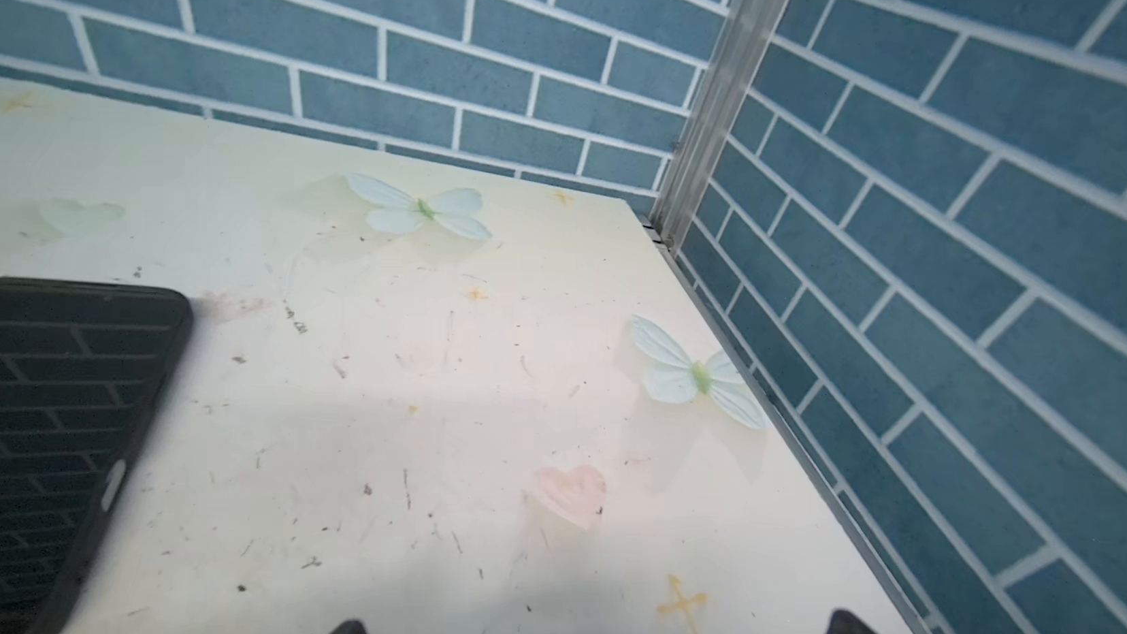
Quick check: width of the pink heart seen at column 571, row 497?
Approximately 3.6 centimeters.
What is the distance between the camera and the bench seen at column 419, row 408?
Approximately 23.0 centimeters.
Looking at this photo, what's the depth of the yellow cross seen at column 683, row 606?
Approximately 20.0 centimeters.
